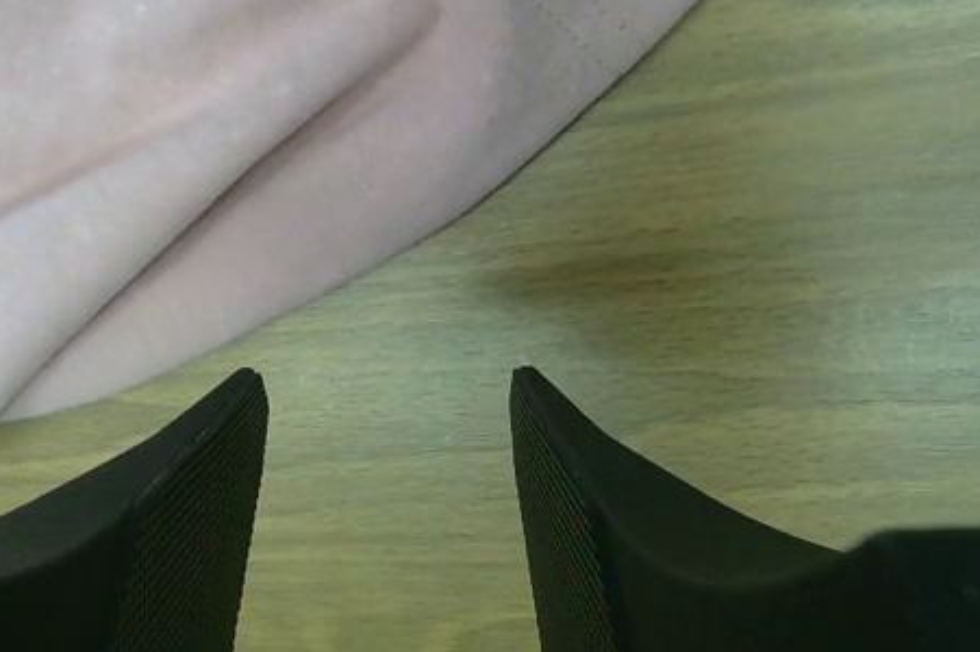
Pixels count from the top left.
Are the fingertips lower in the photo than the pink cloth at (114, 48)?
Yes.
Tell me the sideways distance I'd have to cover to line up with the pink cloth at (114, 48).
My estimate is 63 millimetres left.
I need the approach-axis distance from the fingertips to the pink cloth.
About 85 millimetres, forward only.
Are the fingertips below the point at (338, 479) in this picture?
No.
